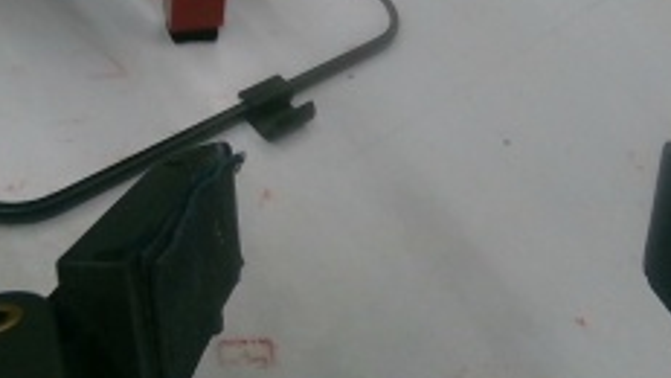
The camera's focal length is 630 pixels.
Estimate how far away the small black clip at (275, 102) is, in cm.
20.6
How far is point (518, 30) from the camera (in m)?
0.272
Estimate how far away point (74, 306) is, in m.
0.068
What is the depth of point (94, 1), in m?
0.200
